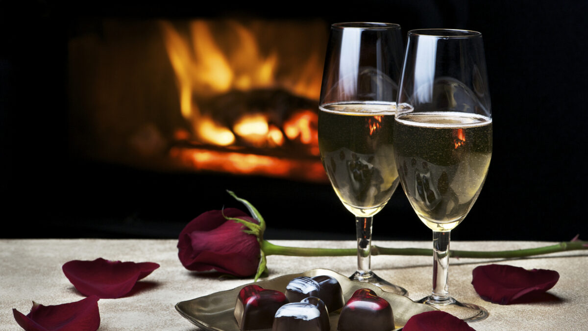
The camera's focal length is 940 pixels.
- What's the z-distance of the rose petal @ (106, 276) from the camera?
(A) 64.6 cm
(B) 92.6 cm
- (A)
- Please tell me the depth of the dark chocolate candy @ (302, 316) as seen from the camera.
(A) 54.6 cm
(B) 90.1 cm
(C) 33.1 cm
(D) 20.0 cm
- (A)
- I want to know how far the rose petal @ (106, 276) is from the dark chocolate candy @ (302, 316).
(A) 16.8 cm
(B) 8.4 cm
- (A)
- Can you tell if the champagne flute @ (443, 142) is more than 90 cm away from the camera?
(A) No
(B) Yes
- (A)
